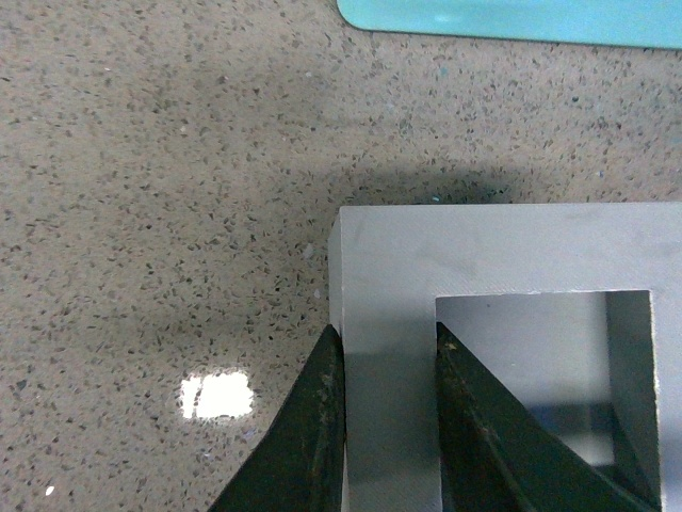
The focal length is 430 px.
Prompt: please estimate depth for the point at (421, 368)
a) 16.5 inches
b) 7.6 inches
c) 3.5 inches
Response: c

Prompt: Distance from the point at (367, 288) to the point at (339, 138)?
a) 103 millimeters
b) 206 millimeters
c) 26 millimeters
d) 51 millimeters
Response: a

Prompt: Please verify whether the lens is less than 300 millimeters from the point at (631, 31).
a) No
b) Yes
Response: b

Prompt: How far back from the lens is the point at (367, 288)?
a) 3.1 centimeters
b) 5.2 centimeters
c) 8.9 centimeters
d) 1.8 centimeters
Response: c

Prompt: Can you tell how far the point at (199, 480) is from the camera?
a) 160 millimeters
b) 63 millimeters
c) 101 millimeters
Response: a

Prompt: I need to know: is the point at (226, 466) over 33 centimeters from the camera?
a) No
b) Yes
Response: a

